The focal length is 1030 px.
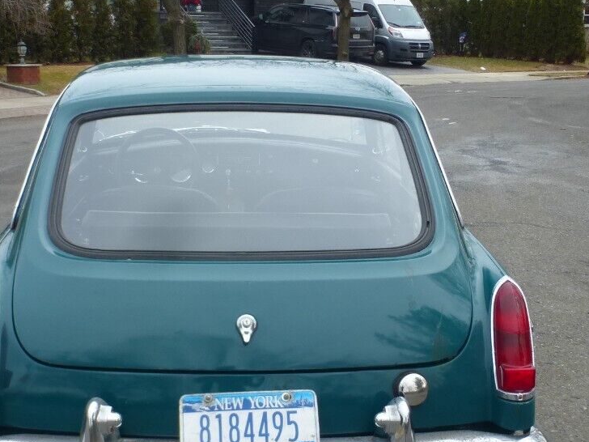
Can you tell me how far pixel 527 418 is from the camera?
3.24m

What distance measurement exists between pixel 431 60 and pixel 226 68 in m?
38.0

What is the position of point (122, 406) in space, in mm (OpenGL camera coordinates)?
(-510, -550, -3027)

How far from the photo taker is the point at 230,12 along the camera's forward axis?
4158 centimetres

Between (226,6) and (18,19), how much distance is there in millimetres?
15621

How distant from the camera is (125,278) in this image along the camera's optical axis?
124 inches

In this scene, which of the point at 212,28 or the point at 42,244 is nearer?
the point at 42,244

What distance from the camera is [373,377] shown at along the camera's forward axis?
3080mm

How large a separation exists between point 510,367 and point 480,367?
11 cm

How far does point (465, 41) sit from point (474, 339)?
1756 inches

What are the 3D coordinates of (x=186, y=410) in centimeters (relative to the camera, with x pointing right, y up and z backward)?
(-32, -55, -299)

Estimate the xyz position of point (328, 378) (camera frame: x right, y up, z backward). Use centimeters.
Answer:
(10, -47, -306)

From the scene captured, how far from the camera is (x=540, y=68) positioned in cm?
3985

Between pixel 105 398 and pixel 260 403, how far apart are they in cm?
46

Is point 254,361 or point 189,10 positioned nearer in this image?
point 254,361

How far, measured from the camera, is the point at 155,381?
9.90 feet

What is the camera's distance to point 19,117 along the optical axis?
19.8m

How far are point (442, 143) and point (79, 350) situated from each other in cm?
1222

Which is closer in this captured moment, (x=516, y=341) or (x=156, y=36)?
(x=516, y=341)

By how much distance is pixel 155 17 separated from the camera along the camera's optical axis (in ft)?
112

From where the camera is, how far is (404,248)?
11.0 ft

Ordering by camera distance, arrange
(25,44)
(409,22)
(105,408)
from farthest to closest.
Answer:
(409,22) → (25,44) → (105,408)

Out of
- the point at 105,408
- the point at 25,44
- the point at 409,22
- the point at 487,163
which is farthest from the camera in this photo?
the point at 409,22
